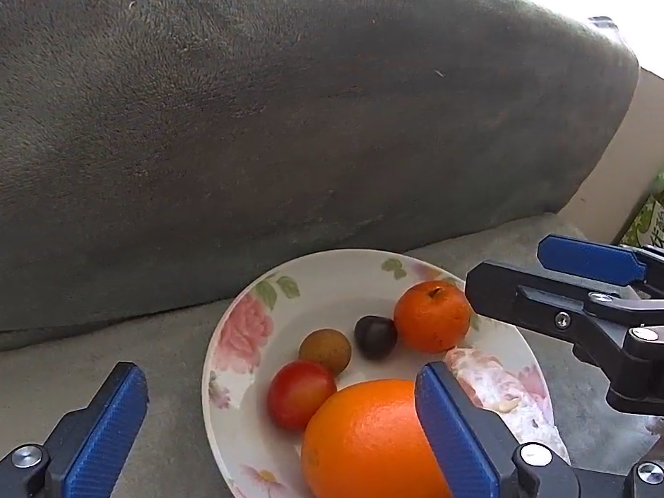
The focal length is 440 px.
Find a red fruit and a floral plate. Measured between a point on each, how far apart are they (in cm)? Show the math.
Red fruit: at (299, 390), depth ≈ 18.3 cm
Floral plate: at (334, 288), depth ≈ 23.9 cm
Offset across the image ≈ 4.6 cm
Depth offset = 23.9 − 18.3 = 5.6 cm
Distance = √(offset across the image² + depth offset²) = √(4.6² + 5.6²) = 7.2 cm
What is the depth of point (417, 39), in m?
0.179
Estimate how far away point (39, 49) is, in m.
0.110
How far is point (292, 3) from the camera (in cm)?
14.4
